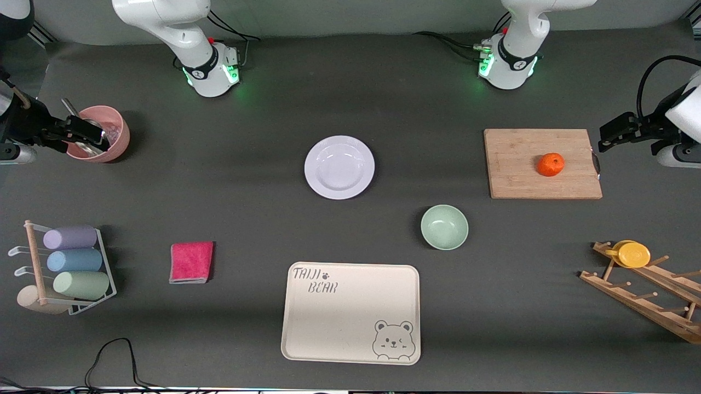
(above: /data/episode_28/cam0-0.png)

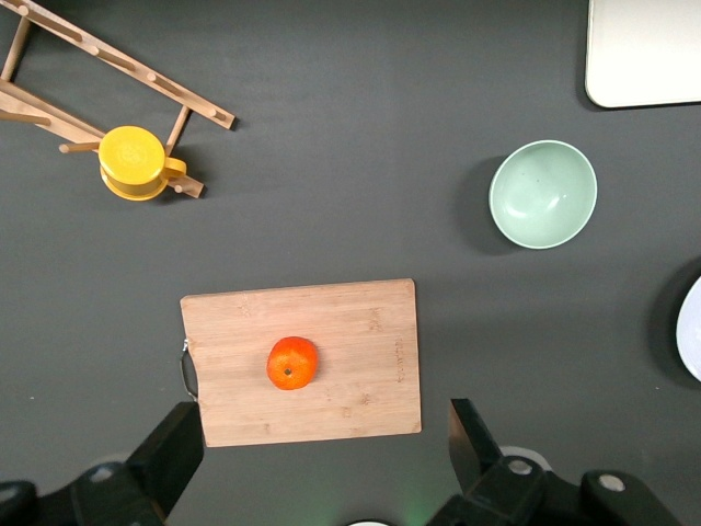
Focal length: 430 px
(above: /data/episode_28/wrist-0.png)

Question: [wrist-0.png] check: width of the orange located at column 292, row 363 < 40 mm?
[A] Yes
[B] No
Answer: B

